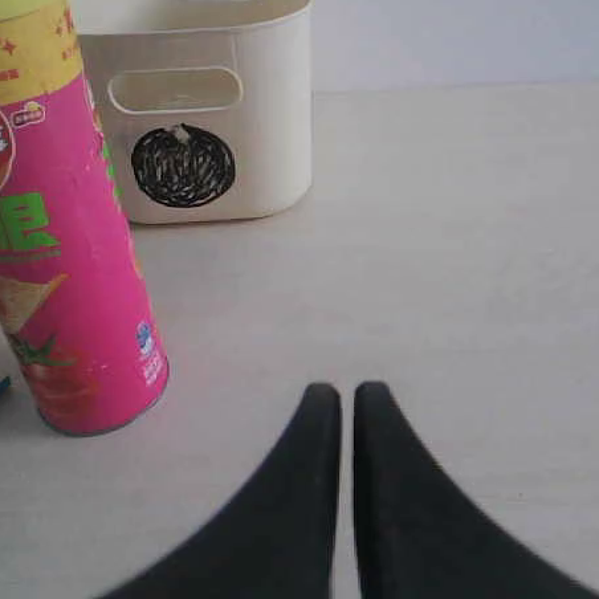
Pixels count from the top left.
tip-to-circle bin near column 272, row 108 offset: left by 0.05 m, up by 0.01 m and forward by 0.33 m
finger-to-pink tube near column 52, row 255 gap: 0.19 m
